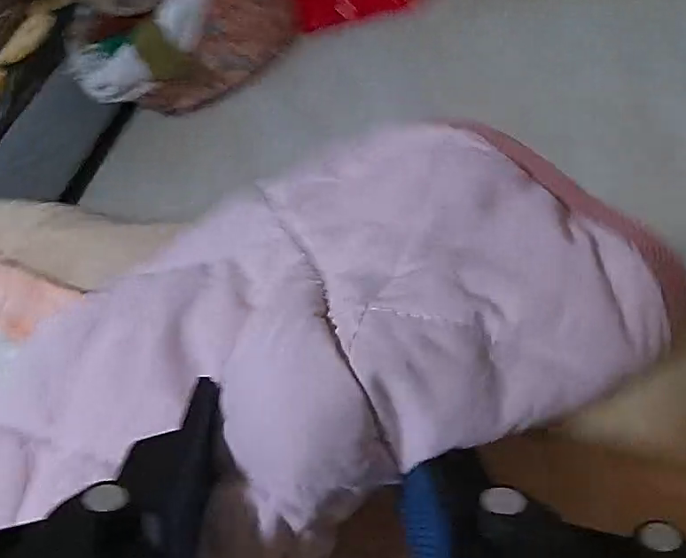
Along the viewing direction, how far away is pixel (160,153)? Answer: 1226mm
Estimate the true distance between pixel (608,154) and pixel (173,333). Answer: 724mm
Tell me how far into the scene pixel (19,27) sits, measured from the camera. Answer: 1143mm
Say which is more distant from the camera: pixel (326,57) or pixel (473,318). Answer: pixel (326,57)
